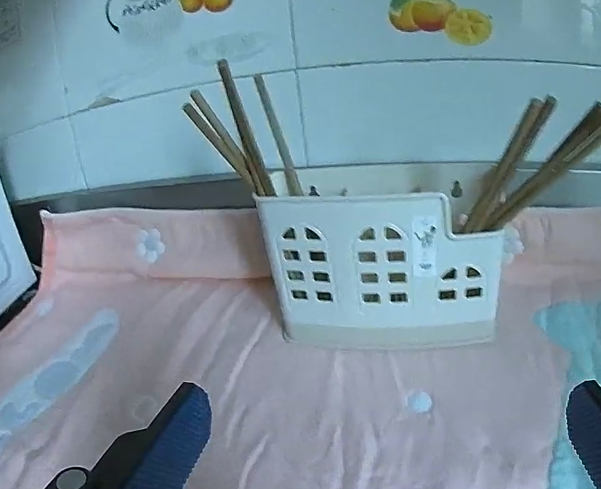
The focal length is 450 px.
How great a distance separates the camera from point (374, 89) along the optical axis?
43.0 centimetres

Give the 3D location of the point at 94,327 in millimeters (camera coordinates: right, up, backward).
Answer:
(-245, -92, -481)

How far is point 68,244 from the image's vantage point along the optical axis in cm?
56.0

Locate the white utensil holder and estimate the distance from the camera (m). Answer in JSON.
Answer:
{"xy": [387, 276], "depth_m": 0.343}

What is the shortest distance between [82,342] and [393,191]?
371 mm

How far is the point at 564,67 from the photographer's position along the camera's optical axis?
14.22 inches

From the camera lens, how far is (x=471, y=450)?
0.864 ft

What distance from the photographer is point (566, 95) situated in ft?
1.223

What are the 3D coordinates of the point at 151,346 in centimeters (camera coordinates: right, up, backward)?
(-15.4, -10.0, -42.8)

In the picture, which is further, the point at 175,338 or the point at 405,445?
the point at 175,338

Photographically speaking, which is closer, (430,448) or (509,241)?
(430,448)

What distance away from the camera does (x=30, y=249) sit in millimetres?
624

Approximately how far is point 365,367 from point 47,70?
0.556 m

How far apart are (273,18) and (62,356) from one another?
42.0 cm

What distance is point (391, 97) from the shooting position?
0.429 m

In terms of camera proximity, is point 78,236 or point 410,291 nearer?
point 410,291

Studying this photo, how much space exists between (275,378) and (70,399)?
207mm

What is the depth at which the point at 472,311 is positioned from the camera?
346 mm
